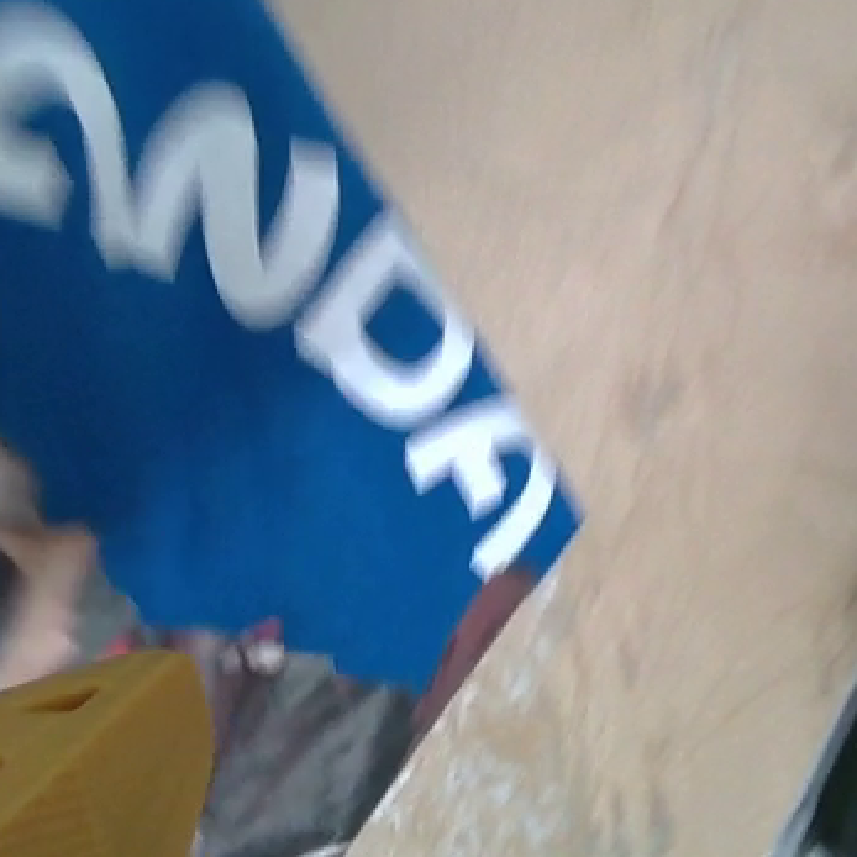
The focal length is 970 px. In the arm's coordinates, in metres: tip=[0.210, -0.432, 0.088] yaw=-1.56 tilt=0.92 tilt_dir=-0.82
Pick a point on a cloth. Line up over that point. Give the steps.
Cloth: at (25, 48)
Spot straight below the gripper: (214, 591)
Gap right in the image: about -0.032 m
Gap up in the image: about 0.076 m
Image right, in the arm's axes = (cos(yaw), sin(yaw)) = (cos(-1.56), sin(-1.56)) = (0.011, -1.000)
Image up, in the arm's axes = (-sin(yaw), cos(yaw)) = (1.000, 0.011)
Move = gap right * image right + gap up * image up = -0.032 * (0.011, -1.000) + 0.076 * (1.000, 0.011) = (0.076, 0.033) m
Goal = tip + move = (0.210, -0.432) + (0.076, 0.033) = (0.286, -0.399) m
Distance to move = sqrt(0.076^2 + 0.033^2) = 0.083 m
Lined up already (within 0.02 m)? 0.083 >= 0.02, so no
